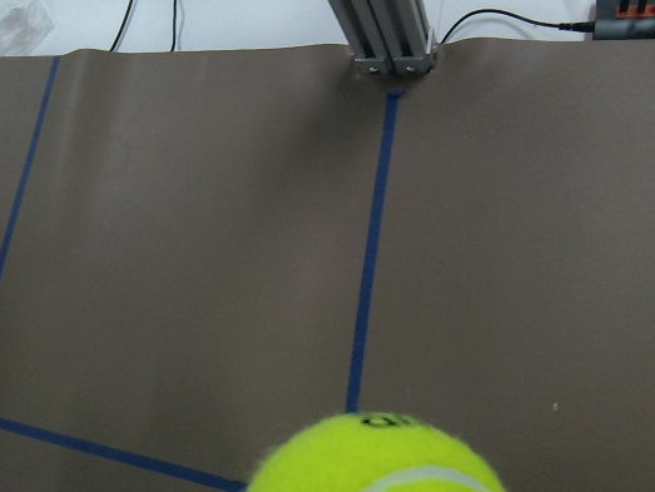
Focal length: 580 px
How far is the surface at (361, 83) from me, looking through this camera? 20.5 inches
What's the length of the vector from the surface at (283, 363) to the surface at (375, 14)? 11.4 inches
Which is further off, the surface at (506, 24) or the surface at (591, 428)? the surface at (506, 24)
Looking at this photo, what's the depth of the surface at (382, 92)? 20.2 inches
